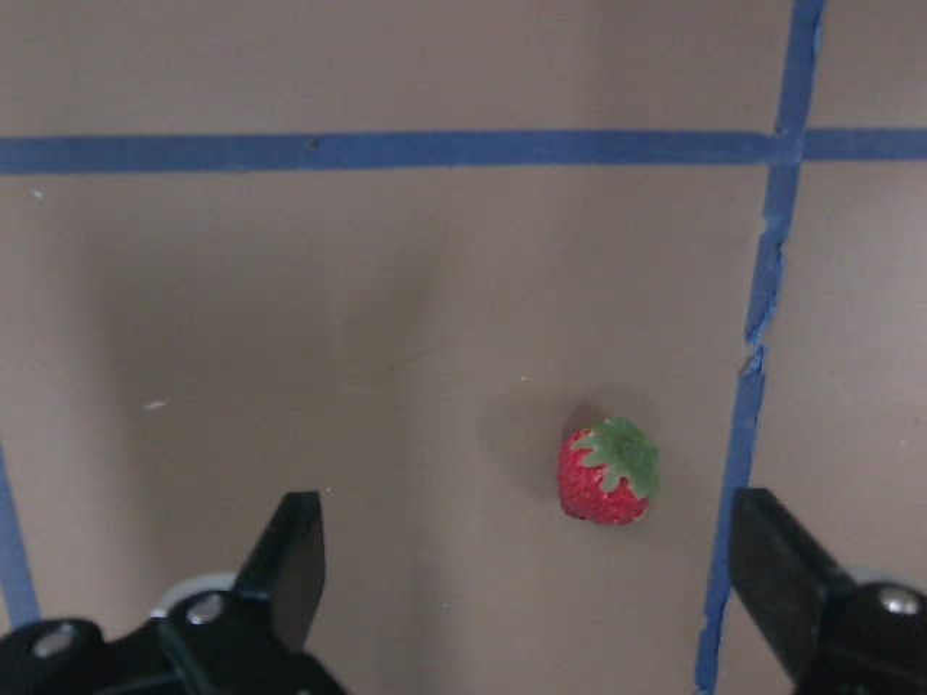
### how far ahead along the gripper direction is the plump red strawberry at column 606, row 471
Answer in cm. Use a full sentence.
Measured along the approach axis, the fingertips are short of the plump red strawberry at column 606, row 471 by 3.9 centimetres.

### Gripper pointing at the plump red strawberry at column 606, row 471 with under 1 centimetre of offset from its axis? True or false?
false

